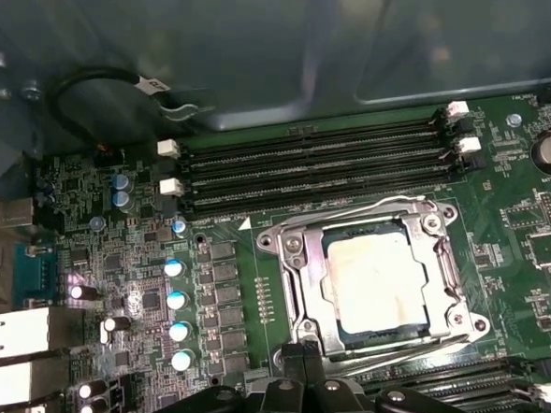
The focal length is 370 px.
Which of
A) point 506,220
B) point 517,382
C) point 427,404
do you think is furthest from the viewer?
point 506,220

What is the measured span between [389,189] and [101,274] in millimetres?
149

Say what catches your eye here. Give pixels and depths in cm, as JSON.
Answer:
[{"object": "metal-framed socket", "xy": [295, 242], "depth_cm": 17.8}, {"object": "green motherboard", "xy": [215, 293], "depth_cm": 17.0}, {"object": "cpu", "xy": [379, 286], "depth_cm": 17.0}]

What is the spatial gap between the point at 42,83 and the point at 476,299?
0.694 feet

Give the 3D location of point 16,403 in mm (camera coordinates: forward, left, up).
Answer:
(138, 97, -74)

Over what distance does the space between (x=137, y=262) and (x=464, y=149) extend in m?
0.17

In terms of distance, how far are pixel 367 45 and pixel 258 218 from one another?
0.09 m

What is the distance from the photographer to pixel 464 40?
16.2 cm

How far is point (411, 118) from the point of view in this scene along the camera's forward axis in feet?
0.66

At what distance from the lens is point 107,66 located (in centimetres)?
14.4

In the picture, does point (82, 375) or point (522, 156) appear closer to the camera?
point (82, 375)

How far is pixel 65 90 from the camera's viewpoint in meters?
0.14

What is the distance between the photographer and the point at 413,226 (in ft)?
0.59

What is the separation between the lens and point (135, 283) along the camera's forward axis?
0.18 m

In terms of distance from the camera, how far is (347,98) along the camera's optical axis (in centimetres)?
19.2

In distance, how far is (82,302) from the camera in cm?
17.4

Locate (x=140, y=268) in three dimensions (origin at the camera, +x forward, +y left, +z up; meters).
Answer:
(0.179, 0.065, -0.030)

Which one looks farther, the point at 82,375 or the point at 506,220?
the point at 506,220
